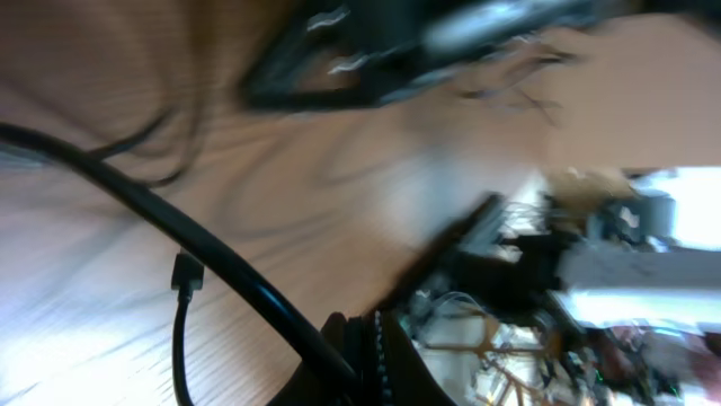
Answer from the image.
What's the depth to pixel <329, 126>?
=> 0.321 m
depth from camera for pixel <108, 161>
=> 0.197 m
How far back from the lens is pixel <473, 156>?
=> 0.551 m
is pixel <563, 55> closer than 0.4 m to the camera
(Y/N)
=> N
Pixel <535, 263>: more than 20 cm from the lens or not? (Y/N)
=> Y
